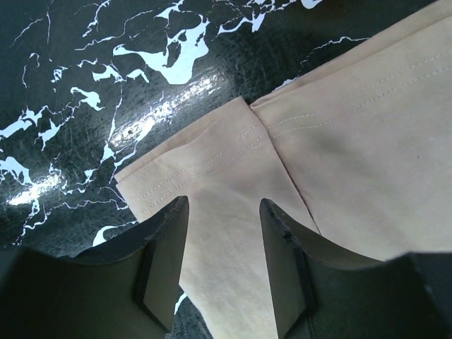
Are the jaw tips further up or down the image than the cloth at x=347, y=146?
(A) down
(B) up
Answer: (A) down
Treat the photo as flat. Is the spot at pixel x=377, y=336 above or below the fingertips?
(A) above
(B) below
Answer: (B) below
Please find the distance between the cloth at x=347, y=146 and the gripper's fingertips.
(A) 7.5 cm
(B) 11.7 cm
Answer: (A) 7.5 cm
